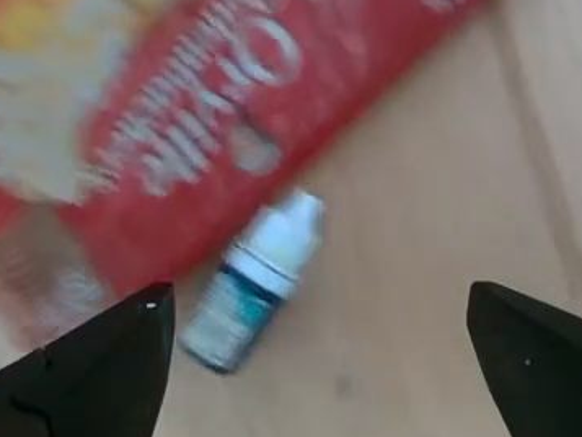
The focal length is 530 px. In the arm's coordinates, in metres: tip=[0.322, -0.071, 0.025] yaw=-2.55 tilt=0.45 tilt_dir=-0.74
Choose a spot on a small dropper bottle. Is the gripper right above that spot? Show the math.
Small dropper bottle: pixel (253, 282)
Spot straight below the gripper: (323, 289)
Error right in the picture ≈ -0.017 m
Error up in the picture ≈ 0.003 m
Picture right, in the arm's axes = (cos(yaw), sin(yaw)) = (cos(-2.55), sin(-2.55)) = (-0.830, -0.558)
Picture up, in the arm's axes = (-sin(yaw), cos(yaw)) = (0.558, -0.830)
Move = error right * picture right + error up * picture up = -0.017 * (-0.830, -0.558) + 0.003 * (0.558, -0.830) = (0.016, 0.007) m
New position = tip + move = (0.322, -0.071) + (0.016, 0.007) = (0.338, -0.064) m
Length of the move = sqrt(0.016^2 + 0.007^2) = 0.017 m
Lined up (within 0.02 m)? 0.017 < 0.02, so yes
